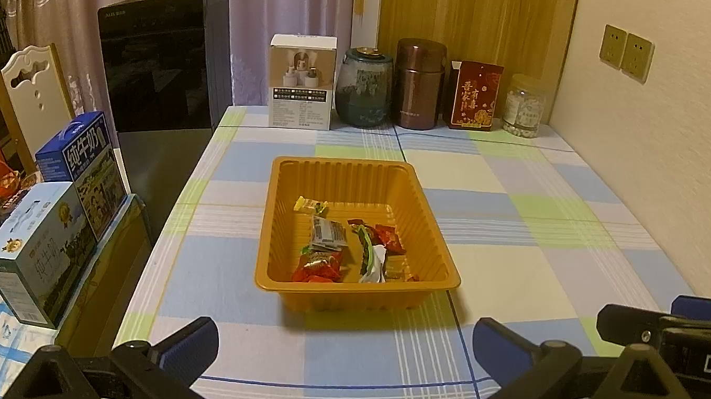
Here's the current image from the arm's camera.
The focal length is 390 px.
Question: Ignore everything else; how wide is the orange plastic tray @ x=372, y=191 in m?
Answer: 0.214 m.

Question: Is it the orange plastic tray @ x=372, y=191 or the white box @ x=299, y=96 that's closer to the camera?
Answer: The orange plastic tray.

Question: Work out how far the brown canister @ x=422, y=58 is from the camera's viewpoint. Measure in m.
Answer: 0.770 m.

